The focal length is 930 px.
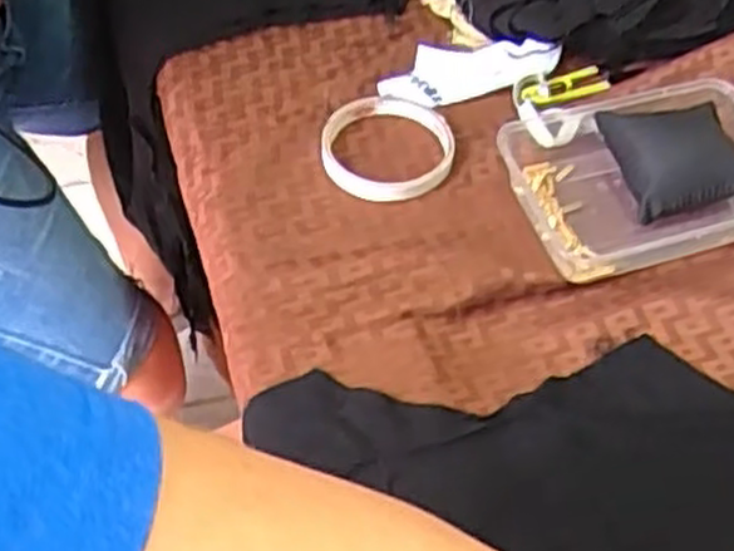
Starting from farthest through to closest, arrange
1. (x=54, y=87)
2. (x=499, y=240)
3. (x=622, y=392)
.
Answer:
(x=54, y=87) > (x=499, y=240) > (x=622, y=392)

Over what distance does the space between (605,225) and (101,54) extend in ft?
1.917

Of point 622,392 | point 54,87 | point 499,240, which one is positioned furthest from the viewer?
point 54,87

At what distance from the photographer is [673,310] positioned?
54.9 centimetres

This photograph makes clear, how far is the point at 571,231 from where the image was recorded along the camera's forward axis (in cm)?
57.4

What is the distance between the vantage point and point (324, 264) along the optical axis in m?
0.549

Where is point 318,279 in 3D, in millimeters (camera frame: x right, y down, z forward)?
(-28, 2, 541)

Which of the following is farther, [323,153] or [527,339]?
[323,153]

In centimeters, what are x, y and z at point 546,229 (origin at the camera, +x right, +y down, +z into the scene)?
(11.1, -2.9, 56.9)

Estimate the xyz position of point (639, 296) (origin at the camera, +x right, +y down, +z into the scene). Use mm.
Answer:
(167, 13, 560)

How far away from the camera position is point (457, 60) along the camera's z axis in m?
0.657

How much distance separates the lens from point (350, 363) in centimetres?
51.8

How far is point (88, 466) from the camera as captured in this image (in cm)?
20.3

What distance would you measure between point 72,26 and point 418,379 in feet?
2.013

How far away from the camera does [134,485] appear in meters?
0.209

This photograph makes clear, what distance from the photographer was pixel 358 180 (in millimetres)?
588

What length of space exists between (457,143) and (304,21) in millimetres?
165

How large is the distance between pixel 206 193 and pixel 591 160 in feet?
0.821

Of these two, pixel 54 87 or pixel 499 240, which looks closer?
pixel 499 240

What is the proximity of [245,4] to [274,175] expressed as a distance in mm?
283

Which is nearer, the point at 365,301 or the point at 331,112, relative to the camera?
the point at 365,301

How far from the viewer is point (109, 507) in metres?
0.202

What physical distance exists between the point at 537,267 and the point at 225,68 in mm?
261
